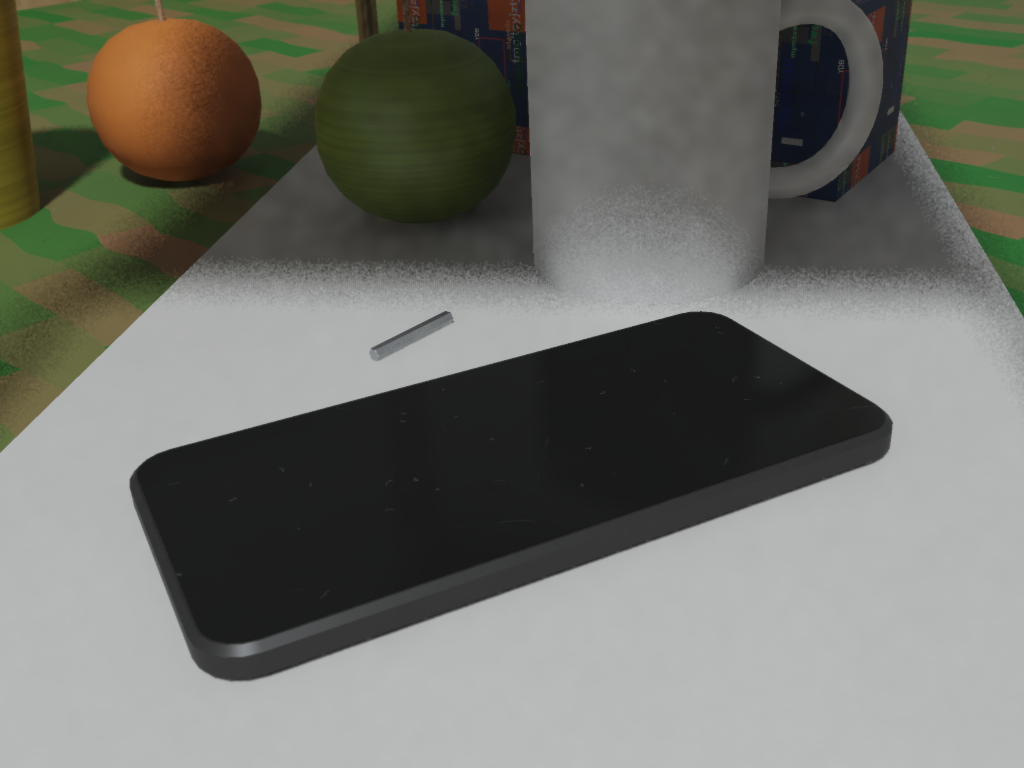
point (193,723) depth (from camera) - 0.193 m.
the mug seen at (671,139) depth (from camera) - 0.313 m.
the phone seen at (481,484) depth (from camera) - 0.239 m.
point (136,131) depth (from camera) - 0.453 m.
